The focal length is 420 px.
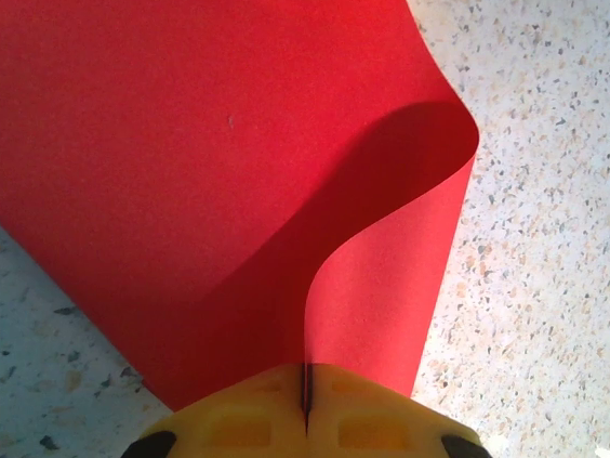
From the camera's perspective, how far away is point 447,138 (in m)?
0.112

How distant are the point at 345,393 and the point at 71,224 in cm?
5.6

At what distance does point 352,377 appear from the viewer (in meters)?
0.081

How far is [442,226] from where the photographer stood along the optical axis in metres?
0.118

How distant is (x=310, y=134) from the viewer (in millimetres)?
94

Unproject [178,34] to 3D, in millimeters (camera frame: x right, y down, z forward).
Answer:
(-23, -36, 77)

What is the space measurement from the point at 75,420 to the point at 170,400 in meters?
0.018

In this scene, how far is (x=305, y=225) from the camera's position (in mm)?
96

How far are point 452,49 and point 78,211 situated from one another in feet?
0.327

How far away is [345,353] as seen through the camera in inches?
4.11

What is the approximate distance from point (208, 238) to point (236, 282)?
1.1 centimetres

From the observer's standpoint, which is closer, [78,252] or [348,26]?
[78,252]

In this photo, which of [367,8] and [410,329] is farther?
[410,329]

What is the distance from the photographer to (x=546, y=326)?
0.161m

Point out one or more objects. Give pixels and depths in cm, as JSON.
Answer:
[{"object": "paper", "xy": [206, 157], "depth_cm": 8.2}]

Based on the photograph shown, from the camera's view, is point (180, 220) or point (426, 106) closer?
point (180, 220)

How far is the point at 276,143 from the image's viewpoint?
0.295 feet

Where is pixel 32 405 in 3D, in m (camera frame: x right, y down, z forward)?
(-0.049, 0.032, 0.075)
